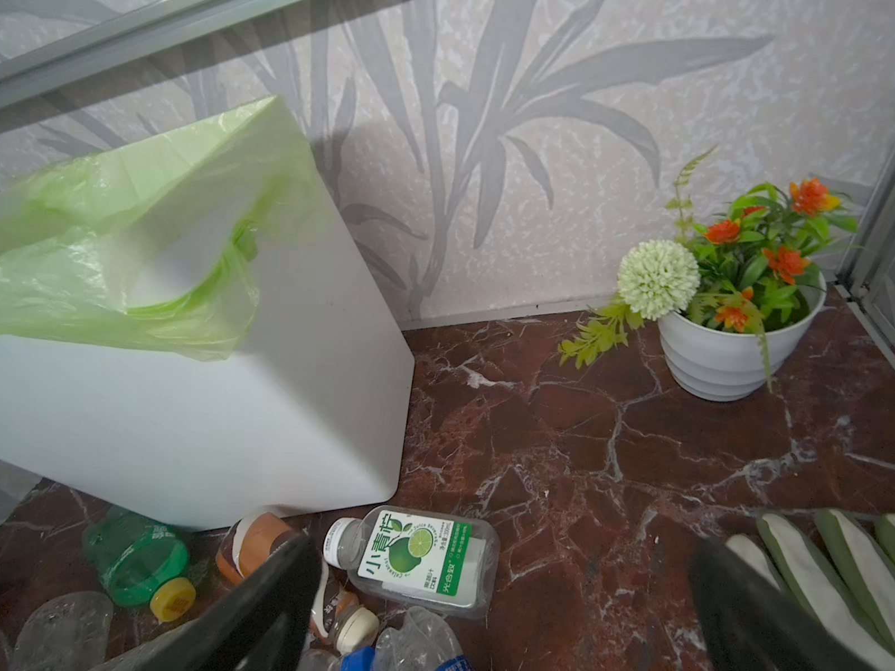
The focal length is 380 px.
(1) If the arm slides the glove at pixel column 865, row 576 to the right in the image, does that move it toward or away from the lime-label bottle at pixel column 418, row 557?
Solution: away from
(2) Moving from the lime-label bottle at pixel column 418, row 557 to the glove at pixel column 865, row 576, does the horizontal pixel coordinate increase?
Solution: yes
